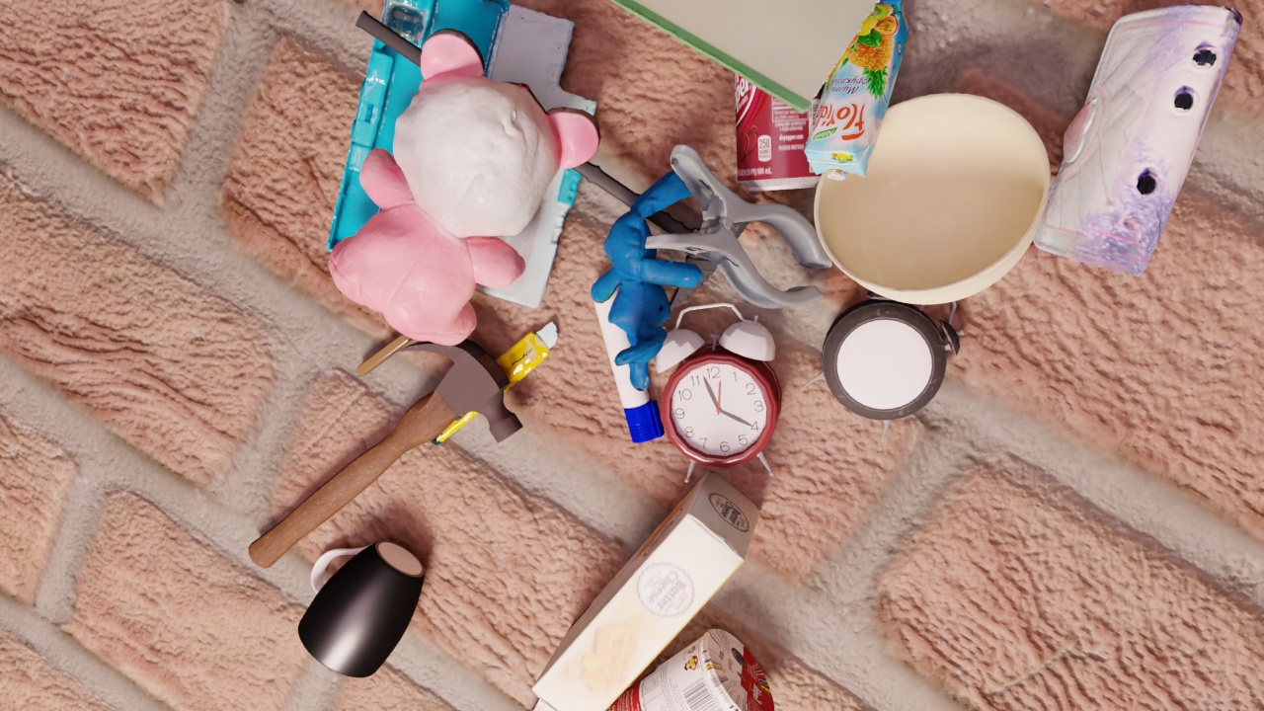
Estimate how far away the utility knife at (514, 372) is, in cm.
77.9
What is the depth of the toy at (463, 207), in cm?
65.8
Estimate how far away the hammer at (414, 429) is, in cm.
80.2
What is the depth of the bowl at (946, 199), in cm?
62.8
